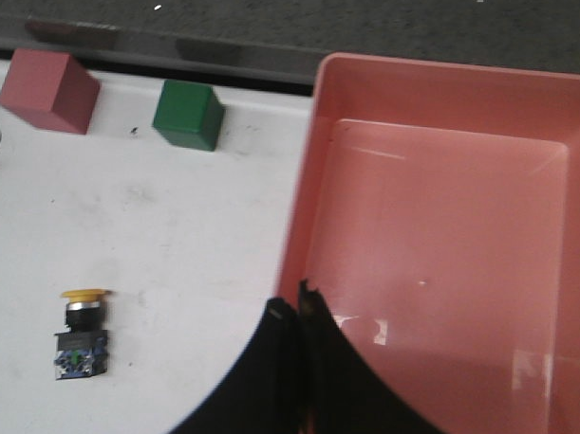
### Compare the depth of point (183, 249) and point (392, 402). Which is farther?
Point (183, 249)

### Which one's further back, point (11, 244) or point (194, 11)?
Point (11, 244)

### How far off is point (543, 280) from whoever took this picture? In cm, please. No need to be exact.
41 cm

